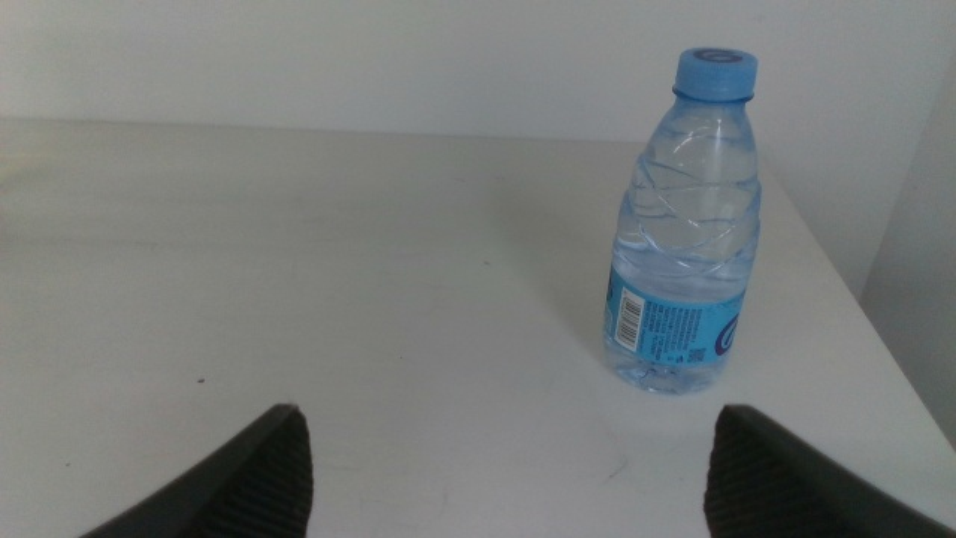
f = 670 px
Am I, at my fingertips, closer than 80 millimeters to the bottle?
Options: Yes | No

No

